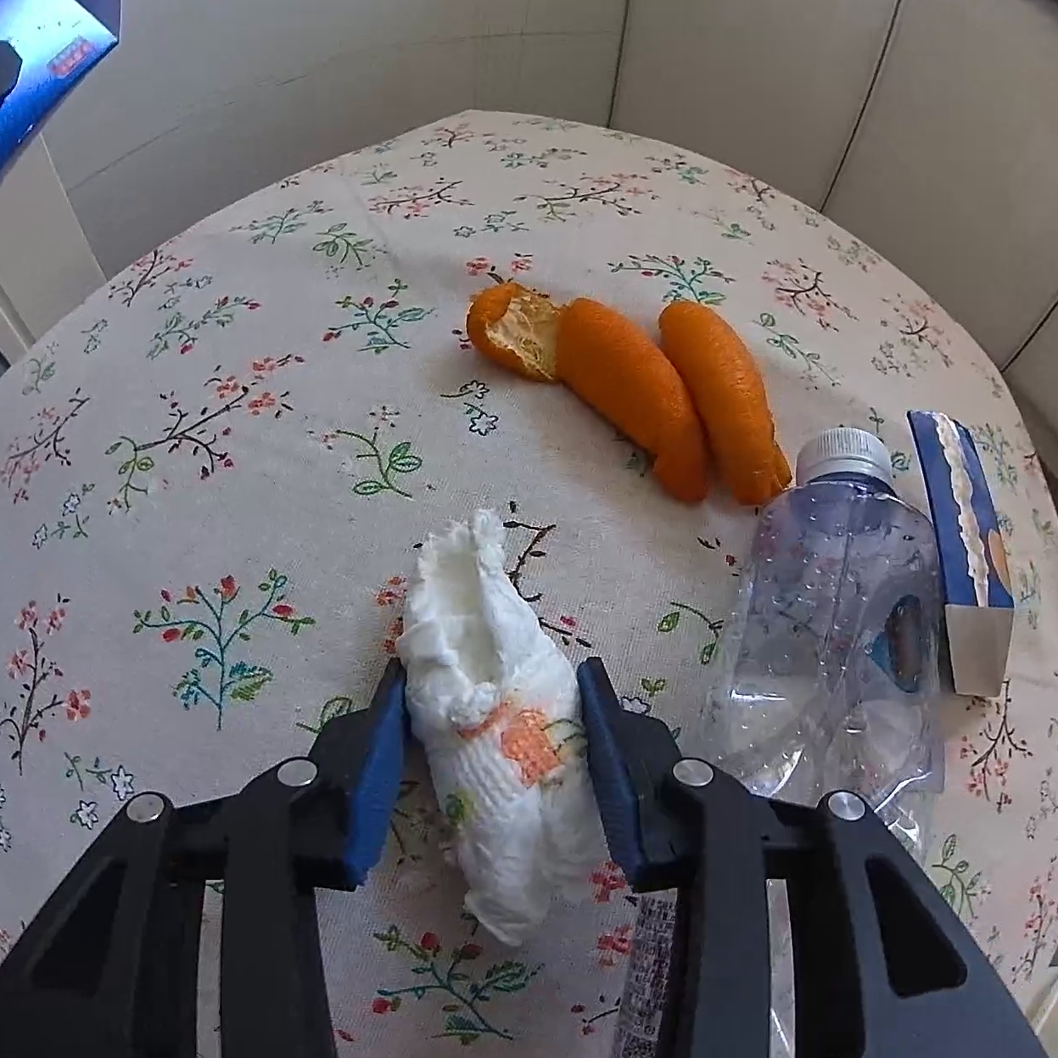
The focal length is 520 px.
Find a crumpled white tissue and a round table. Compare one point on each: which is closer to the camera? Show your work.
Crumpled white tissue: pixel (498, 716), depth ≈ 10.0 cm
Round table: pixel (167, 411), depth ≈ 16.5 cm
Compare the depths: 10.0 < 16.5
Closer: crumpled white tissue
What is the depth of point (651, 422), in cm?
14.8
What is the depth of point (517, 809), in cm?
9.2
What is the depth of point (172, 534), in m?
0.14
